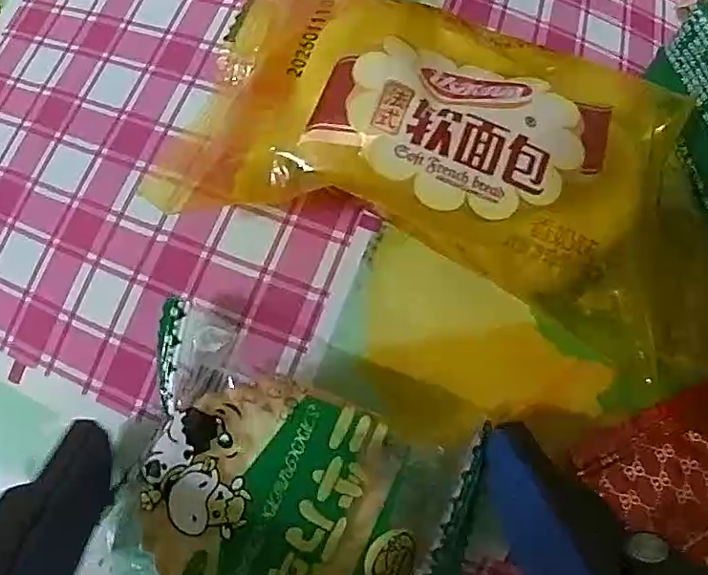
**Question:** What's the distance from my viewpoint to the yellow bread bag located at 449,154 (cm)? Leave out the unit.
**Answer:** 9.3

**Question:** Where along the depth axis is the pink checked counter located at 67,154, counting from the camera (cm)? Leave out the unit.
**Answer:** 13.6

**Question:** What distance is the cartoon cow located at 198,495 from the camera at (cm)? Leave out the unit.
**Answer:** 9.9

